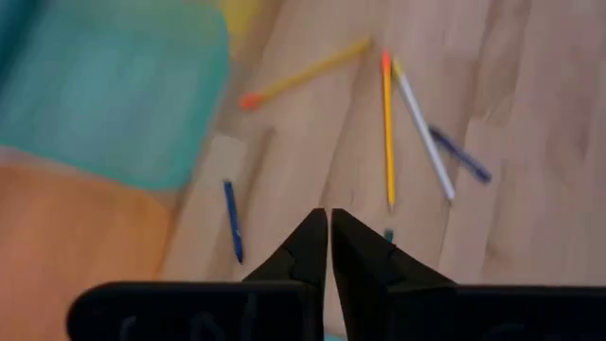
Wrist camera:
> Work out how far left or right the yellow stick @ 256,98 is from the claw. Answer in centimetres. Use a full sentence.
The arm's lateral step to align the jaws with the yellow stick @ 256,98 is 6.6 centimetres left.
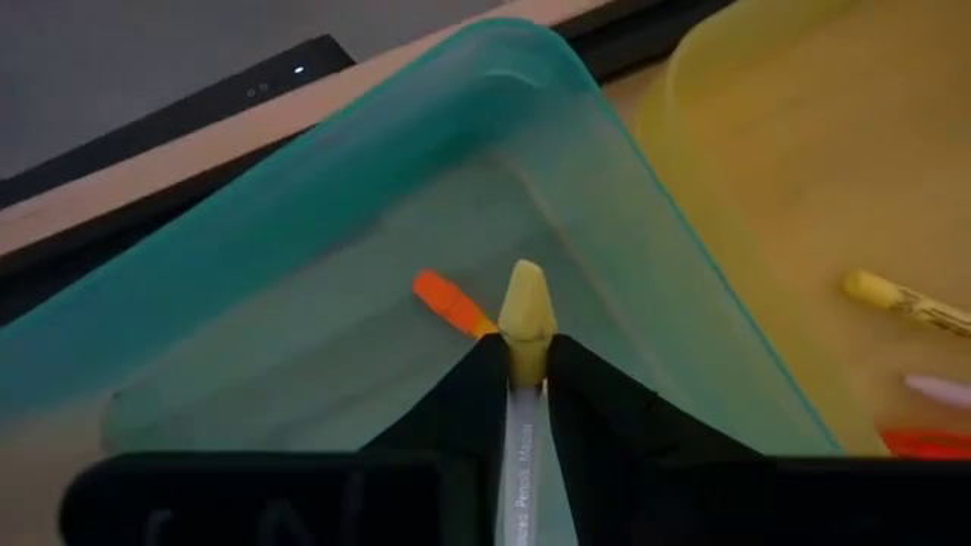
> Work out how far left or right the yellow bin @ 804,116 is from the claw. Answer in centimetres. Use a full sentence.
The arm's lateral step to align the jaws with the yellow bin @ 804,116 is 10.0 centimetres right.
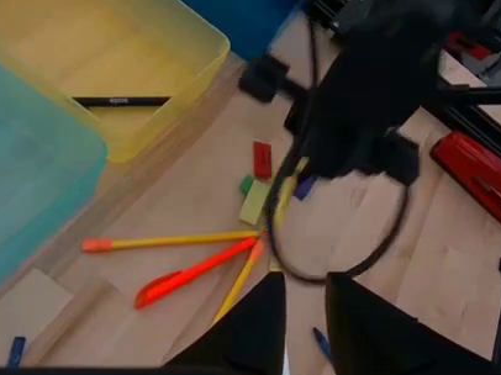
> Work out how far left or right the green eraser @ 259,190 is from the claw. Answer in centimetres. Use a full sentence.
The arm's lateral step to align the jaws with the green eraser @ 259,190 is 2.8 centimetres left.
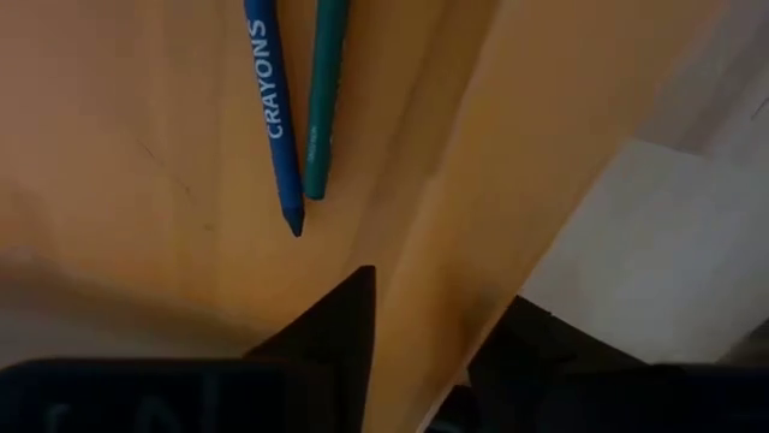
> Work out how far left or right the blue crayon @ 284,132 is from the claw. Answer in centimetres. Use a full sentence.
The arm's lateral step to align the jaws with the blue crayon @ 284,132 is 4.0 centimetres left.
